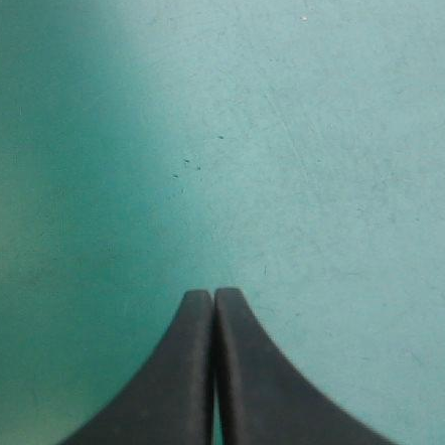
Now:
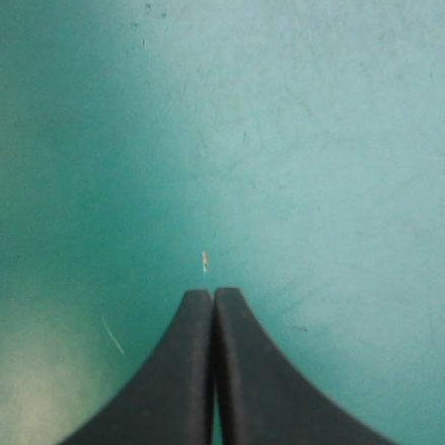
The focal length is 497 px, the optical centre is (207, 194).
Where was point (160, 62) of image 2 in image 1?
[196, 210]
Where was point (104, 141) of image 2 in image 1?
[150, 275]
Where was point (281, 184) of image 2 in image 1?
[297, 313]
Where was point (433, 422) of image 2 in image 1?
out of view
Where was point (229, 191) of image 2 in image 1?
hidden
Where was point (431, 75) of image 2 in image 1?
[416, 222]
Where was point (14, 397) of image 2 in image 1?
out of view
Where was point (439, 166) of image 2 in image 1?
[429, 299]
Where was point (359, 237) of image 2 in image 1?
[366, 360]
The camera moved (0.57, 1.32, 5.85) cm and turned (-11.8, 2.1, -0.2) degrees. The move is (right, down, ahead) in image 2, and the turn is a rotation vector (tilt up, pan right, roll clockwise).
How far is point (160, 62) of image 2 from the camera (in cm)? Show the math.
Match in image 1: (196, 210)
Lens distortion: small
Corrected for the turn = (196, 210) rotated by (11.8, -2.1, 0.2) degrees = (178, 107)
Disparity in y = 107 − 62 = 45 px
Pixels from centre = 107 − 194 = -87 px
Depth = (focal length × move down − pixels from centre × move ahead) ÷ disparity = (497 × 1.32 − (-87) × 5.85) ÷ 45 = (656.04 − (-508.95)) ÷ 45 = 1164.99 ÷ 45 = 25.9 cm
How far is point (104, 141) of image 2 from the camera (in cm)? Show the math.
Match in image 1: (150, 275)
Lens distortion: small
Corrected for the turn = (150, 275) rotated by (11.8, -2.1, 0.2) degrees = (132, 172)
Disparity in y = 172 − 141 = 31 px
Pixels from centre = 172 − 194 = -22 px
Depth = (focal length × move down − pixels from centre × move ahead) ÷ disparity = (497 × 1.32 − (-22) × 5.85) ÷ 31 = (656.04 − (-128.7)) ÷ 31 = 784.74 ÷ 31 = 25.3 cm
